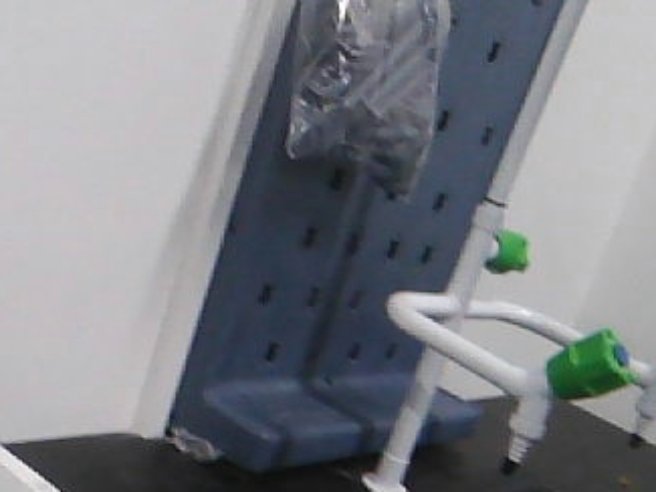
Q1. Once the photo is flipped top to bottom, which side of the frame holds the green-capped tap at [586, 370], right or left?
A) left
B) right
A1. B) right

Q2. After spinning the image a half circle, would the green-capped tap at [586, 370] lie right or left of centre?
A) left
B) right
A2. A) left

